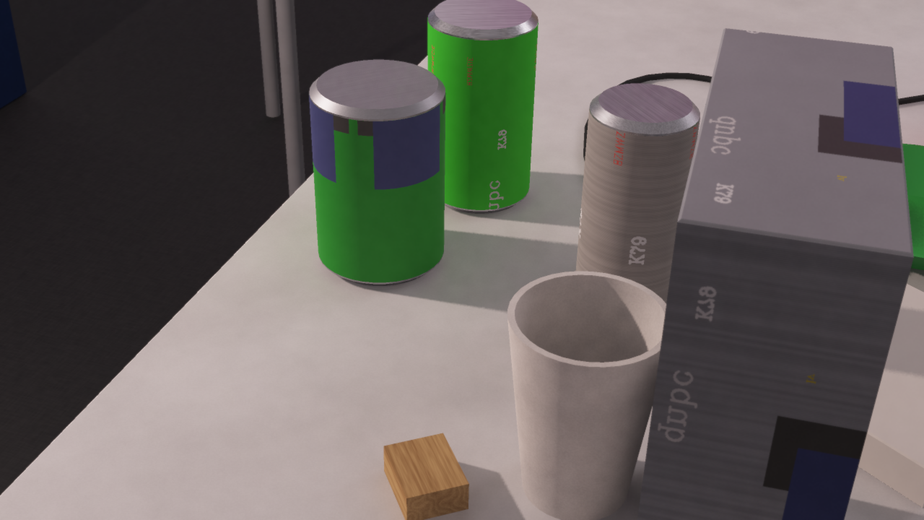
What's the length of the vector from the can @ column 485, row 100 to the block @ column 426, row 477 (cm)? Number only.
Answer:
26.3
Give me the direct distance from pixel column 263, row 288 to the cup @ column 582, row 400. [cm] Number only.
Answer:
25.7
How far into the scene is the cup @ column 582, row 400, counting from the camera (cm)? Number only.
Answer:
46.1
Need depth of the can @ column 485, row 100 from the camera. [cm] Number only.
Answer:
68.7
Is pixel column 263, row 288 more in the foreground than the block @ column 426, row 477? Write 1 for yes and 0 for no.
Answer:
0
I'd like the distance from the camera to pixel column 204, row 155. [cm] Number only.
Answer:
212.8
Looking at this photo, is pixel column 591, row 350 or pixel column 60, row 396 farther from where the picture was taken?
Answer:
pixel column 60, row 396
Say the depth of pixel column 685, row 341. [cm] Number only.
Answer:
32.9
